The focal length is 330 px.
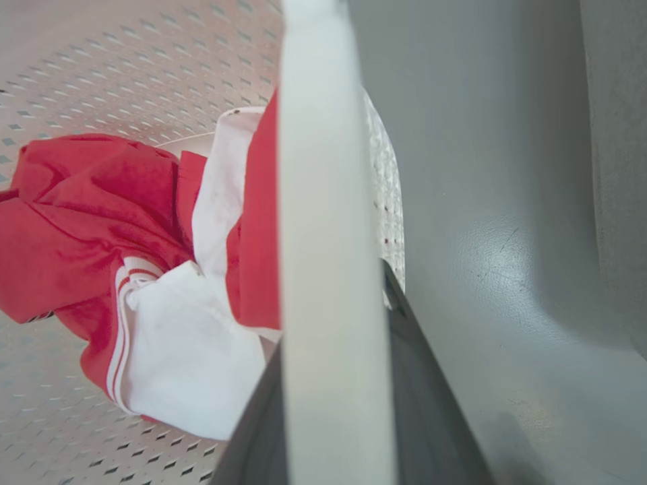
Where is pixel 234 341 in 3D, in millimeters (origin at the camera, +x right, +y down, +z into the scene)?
(-44, 49, 166)

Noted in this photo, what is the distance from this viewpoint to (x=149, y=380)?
0.17 metres

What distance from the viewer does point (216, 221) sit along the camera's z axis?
17.4cm

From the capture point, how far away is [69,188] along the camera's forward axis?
18.9cm

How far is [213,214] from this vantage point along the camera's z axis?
175 mm

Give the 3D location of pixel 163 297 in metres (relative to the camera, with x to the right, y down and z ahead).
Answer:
(-0.082, 0.028, 0.172)

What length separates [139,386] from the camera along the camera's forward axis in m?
0.18

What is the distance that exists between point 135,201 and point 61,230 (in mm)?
41

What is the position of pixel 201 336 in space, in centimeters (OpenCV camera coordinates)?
(-6.2, 4.8, 17.0)

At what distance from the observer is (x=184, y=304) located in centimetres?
17.1

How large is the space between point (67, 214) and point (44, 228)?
0.01 meters

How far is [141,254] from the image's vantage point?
0.19m

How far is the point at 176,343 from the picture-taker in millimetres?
173

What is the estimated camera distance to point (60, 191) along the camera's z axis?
7.49 inches
